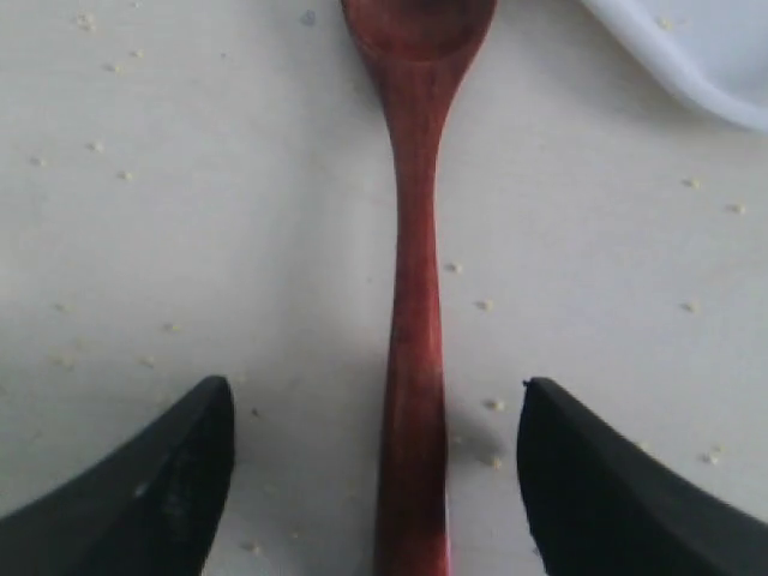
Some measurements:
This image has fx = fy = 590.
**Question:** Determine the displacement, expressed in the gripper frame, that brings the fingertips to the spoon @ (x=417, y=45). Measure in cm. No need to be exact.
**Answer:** 1 right / 7 up / 5 forward

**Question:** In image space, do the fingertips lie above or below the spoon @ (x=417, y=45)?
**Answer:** below

